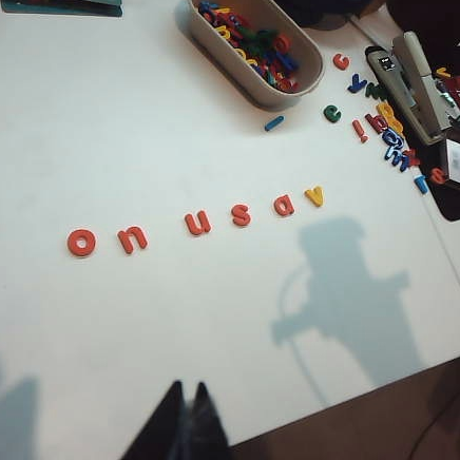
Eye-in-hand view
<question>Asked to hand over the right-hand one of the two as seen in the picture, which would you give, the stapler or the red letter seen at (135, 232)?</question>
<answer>the stapler</answer>
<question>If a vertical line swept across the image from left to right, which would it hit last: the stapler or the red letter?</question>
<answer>the stapler</answer>
